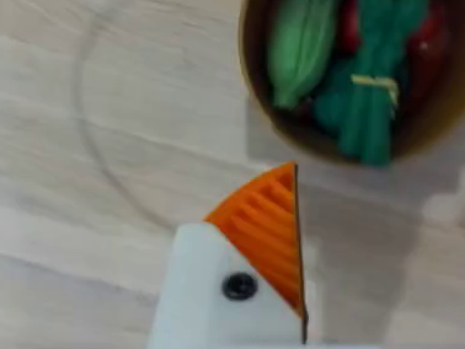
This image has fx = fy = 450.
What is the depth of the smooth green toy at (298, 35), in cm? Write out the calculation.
Physical span: about 4.0 cm
Endpoints: (270, 30), (332, 42)
Span in pixels = sqrt((332 - 270)^2 + (42 - 30)^2) = 63 px
Distance from the camera = focal length * physical span / span in pixels = 450 * 4.0 / 63 = 28.6 cm
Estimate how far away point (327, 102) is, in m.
0.296
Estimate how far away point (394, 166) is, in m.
0.364
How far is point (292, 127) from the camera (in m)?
0.294
